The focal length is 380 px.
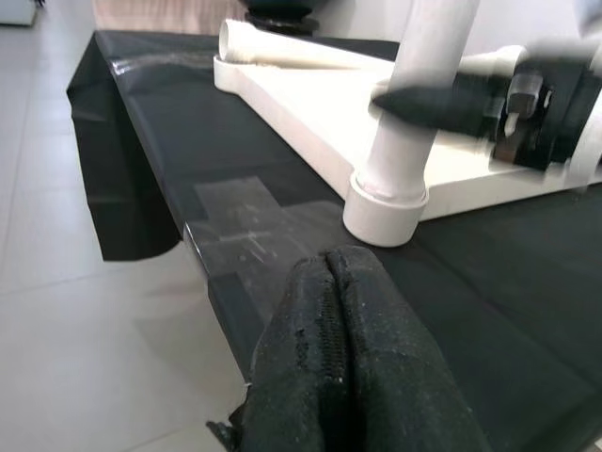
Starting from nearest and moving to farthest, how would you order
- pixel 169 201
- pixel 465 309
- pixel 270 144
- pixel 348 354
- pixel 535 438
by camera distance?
pixel 348 354 → pixel 535 438 → pixel 465 309 → pixel 169 201 → pixel 270 144

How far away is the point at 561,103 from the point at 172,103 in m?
0.38

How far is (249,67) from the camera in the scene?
45.8cm

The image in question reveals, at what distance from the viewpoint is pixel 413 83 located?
0.677 ft

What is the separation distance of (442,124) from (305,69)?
14.09 inches

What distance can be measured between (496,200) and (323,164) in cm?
15.4

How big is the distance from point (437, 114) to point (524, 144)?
4.5 cm

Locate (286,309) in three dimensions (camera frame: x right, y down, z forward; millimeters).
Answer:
(-4, 15, 72)

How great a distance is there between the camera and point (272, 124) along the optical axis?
1.291 feet

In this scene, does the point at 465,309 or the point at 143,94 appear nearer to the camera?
the point at 465,309

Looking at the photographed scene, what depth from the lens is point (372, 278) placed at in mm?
78

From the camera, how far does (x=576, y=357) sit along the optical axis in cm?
21.2

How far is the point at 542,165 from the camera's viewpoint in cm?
19.3

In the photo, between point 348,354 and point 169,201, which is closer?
point 348,354

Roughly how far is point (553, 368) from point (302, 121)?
0.842ft

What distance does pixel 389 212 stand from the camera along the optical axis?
0.25m

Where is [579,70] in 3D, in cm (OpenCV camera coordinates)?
(12.3, -7.2, 17.3)

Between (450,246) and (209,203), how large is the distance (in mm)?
178

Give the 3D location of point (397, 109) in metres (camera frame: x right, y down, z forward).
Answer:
(0.050, -0.066, 0.213)

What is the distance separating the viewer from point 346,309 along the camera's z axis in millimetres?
71

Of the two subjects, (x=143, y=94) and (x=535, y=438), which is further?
(x=143, y=94)

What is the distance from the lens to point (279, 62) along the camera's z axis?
0.49 meters

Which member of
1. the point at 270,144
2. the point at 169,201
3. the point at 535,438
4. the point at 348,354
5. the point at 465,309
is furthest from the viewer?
the point at 270,144
